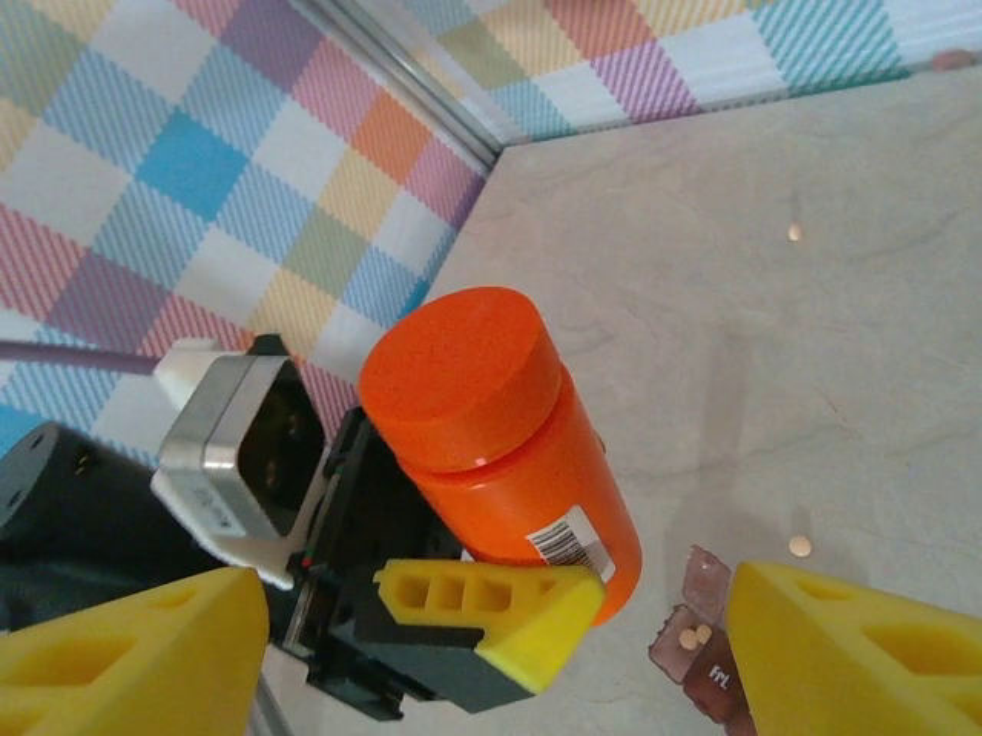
Can you tell which is nearer the fingertips, the bottle located at 491,437 or the strip located at 712,670? Format: JSON -> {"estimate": "bottle"}
